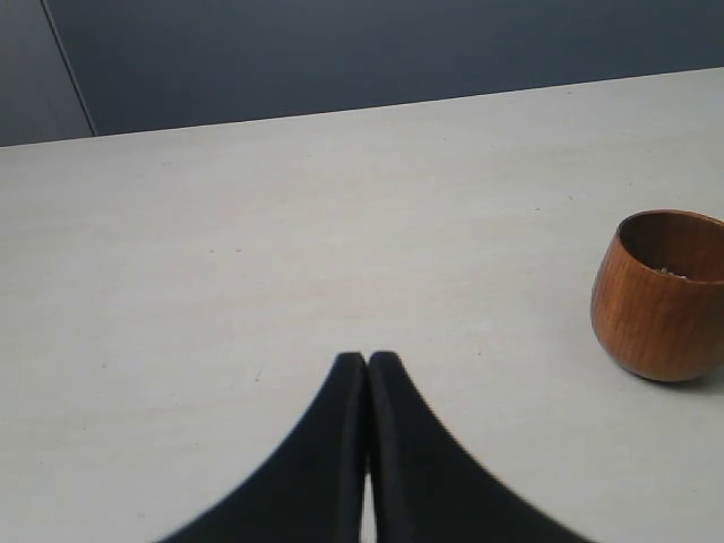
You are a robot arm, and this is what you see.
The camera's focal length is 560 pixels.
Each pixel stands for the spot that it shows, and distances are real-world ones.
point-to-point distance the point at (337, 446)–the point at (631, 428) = 10.5 inches
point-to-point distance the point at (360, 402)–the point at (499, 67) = 36.8 inches
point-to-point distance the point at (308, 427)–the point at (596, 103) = 25.6 inches
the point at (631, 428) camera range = 11.5 inches
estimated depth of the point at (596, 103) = 25.3 inches
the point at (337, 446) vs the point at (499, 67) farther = The point at (499, 67)
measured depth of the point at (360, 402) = 3.7 inches
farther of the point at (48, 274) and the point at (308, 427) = The point at (48, 274)
